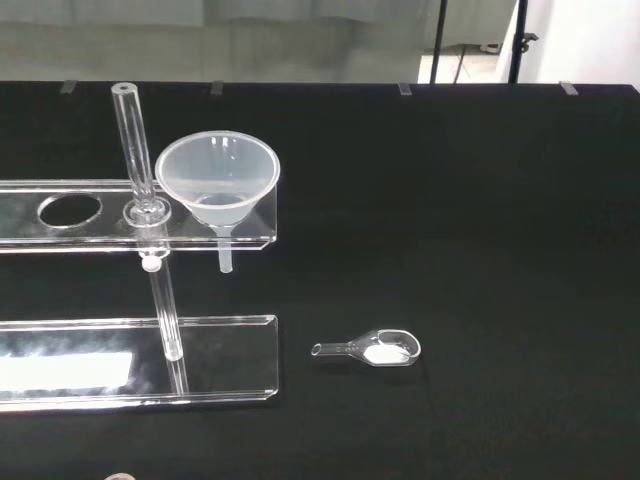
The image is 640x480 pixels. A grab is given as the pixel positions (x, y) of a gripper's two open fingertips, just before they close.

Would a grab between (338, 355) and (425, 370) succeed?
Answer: No

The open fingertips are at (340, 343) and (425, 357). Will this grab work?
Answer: Yes

